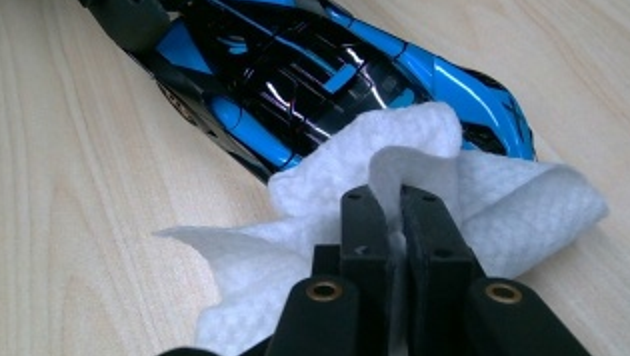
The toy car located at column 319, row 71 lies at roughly 140 mm from the camera.
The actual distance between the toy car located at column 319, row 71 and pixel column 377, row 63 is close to 19 mm.
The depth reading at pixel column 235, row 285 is 105 mm.
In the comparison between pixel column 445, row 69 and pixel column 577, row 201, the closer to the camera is pixel column 577, row 201.
